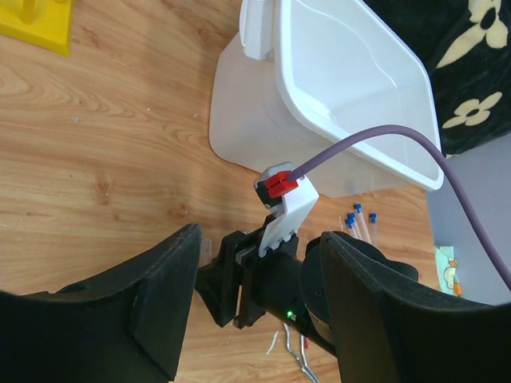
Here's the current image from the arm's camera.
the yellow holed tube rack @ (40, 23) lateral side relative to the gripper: left
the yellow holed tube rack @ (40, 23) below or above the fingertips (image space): above
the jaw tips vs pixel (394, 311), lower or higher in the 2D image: higher
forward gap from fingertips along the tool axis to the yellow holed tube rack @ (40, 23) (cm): 25
